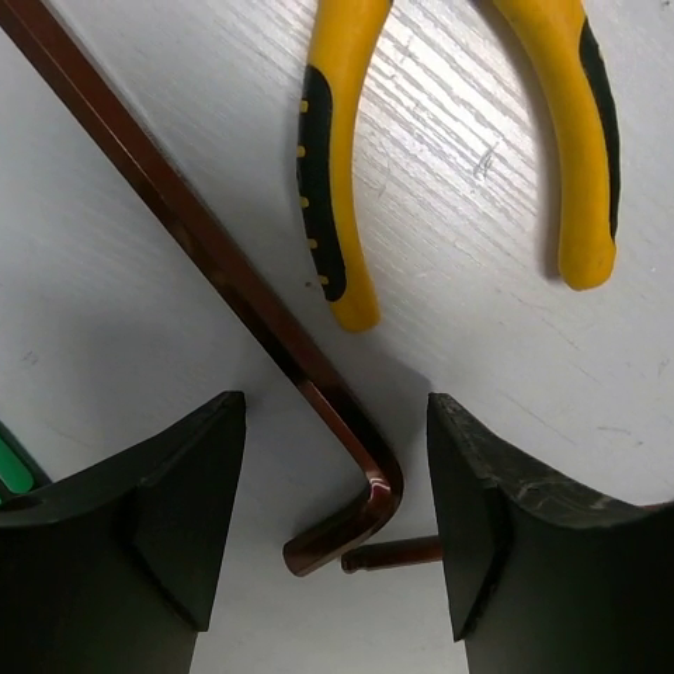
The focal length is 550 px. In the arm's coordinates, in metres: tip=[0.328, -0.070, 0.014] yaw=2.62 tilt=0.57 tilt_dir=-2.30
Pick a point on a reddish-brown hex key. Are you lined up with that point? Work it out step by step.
Reddish-brown hex key: at (353, 427)
Where the gripper would land: (333, 404)
Gap right in the image ≈ 0.005 m
Gap up in the image ≈ -0.006 m
Image right, in the arm's axes = (cos(yaw), sin(yaw)) = (cos(2.62), sin(2.62)) = (-0.867, 0.498)
Image up, in the arm's axes = (-sin(yaw), cos(yaw)) = (-0.498, -0.867)
Move = gap right × image right + gap up × image up = 0.005 × (-0.867, 0.498) + (-0.006) × (-0.498, -0.867) = (-0.001, 0.008) m
Target = tip + move = (0.328, -0.070) + (-0.001, 0.008) = (0.327, -0.062) m
Length of the move = √((-0.001)² + 0.008²) = 0.008 m
Lined up (within 0.02 m)? 0.008 < 0.02, so yes
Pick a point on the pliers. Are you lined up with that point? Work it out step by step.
Pliers: at (552, 28)
Where the gripper would land: (333, 404)
Gap right in the image ≈ 0.046 m
Gap up in the image ≈ 0.089 m
Image right, in the arm's axes = (cos(yaw), sin(yaw)) = (cos(2.62), sin(2.62)) = (-0.867, 0.498)
Image up, in the arm's axes = (-sin(yaw), cos(yaw)) = (-0.498, -0.867)
Move = gap right × image right + gap up × image up = 0.046 × (-0.867, 0.498) + 0.089 × (-0.498, -0.867) = (-0.084, -0.054) m
Target = tip + move = (0.328, -0.070) + (-0.084, -0.054) = (0.244, -0.124) m
Length of the move = √((-0.084)² + (-0.054)²) = 0.100 m
Lined up (within 0.02 m)? 0.100 ≥ 0.02, so no
